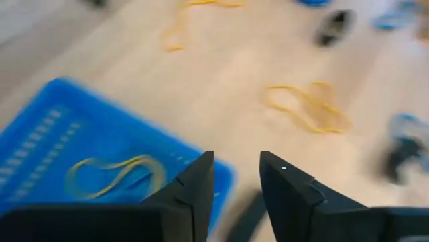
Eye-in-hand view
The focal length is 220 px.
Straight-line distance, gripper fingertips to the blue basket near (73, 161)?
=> 163mm
